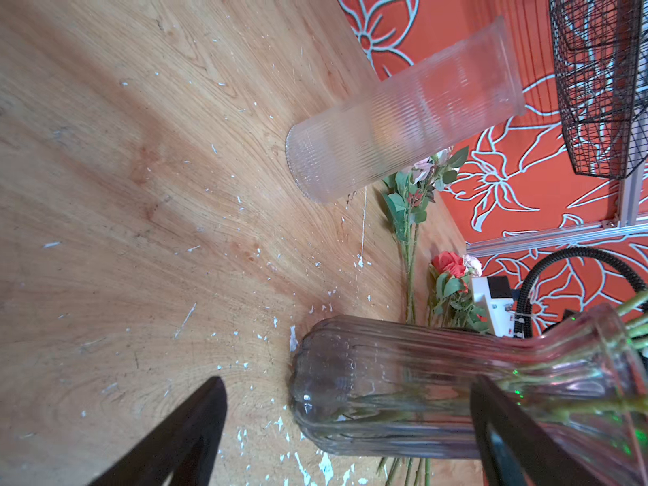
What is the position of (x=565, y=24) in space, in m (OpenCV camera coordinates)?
(0.388, -0.328, 0.393)

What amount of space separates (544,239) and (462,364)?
0.83 m

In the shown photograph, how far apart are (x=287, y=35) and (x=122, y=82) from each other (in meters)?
0.21

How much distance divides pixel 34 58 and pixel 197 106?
0.08 meters

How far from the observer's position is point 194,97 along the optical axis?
21.2 centimetres

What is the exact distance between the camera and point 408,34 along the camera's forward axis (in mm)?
468

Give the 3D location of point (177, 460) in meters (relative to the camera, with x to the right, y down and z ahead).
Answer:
(-0.037, 0.052, 0.075)

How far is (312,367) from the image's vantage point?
0.732 ft

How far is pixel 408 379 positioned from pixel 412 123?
0.18 metres

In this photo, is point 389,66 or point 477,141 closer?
point 389,66

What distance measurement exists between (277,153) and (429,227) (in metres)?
0.43

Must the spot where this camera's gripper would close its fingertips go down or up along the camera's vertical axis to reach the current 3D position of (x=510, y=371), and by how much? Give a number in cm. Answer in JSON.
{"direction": "down", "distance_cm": 2.1}

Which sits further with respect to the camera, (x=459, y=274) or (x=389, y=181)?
(x=459, y=274)

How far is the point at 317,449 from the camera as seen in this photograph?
0.808ft

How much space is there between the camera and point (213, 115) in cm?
22.3

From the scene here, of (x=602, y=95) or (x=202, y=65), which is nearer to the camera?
(x=202, y=65)

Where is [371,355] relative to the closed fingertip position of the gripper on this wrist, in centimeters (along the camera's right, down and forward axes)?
(2.9, 3.0, 10.9)

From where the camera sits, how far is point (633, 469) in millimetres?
103

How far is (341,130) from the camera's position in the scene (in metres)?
0.24

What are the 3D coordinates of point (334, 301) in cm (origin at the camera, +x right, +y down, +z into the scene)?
(1.3, 5.8, 29.7)

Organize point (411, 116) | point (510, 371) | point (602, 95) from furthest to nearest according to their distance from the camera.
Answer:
point (602, 95) > point (411, 116) > point (510, 371)

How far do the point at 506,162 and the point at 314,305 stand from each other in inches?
24.18

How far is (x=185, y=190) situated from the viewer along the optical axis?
196 millimetres

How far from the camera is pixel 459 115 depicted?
0.20m

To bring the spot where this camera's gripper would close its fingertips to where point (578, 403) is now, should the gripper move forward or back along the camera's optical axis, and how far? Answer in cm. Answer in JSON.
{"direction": "forward", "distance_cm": 2.5}

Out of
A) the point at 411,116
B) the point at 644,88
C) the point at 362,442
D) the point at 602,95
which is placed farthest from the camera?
the point at 602,95

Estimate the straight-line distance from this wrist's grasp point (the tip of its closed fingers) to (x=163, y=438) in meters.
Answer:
0.05
